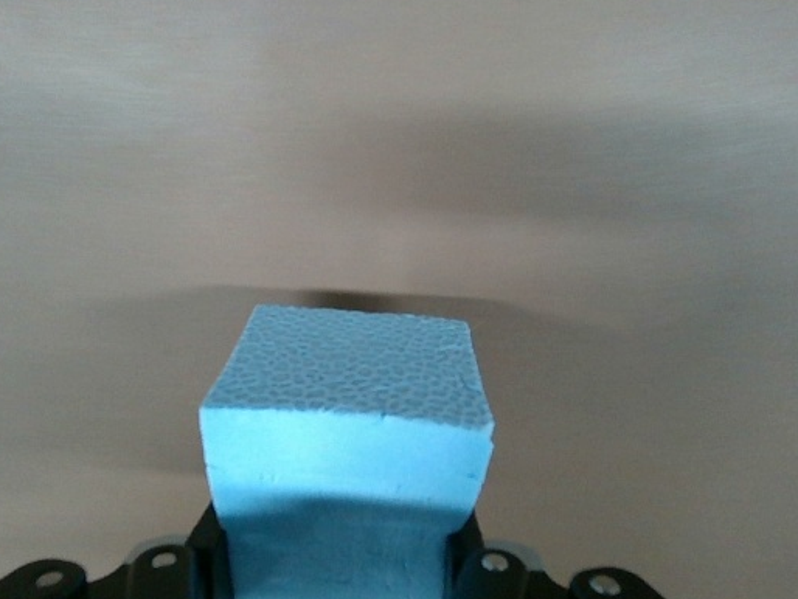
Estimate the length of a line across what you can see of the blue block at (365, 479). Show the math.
Actual size ≈ 5.2 cm
Edge pixels: (208, 470), (481, 486)
Size in the image = √((481 - 208)² + (486 - 470)²) = 273 px
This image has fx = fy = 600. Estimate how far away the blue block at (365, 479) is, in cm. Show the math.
Distance = focal length · actual size / size in the image = 600 · 5.2 / 273 = 11.4 cm
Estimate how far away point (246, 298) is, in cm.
19.7
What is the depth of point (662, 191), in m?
0.19
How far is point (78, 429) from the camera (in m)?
0.21
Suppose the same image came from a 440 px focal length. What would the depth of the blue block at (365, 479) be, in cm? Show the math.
Distance = focal length · actual size / size in the image = 440 · 5.2 / 273 = 8.4 cm
